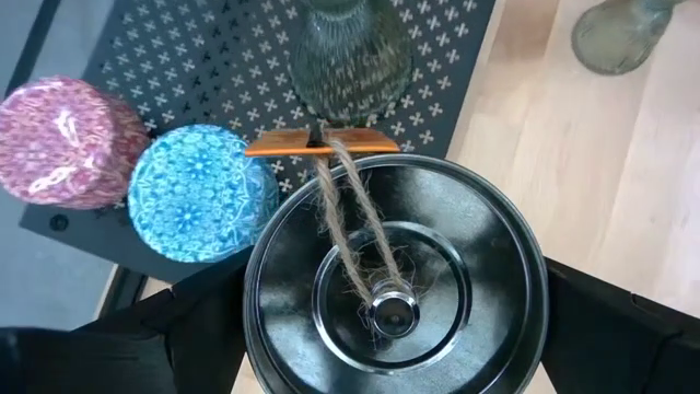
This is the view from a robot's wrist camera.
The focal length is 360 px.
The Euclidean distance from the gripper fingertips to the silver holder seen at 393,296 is 2.7 centimeters.
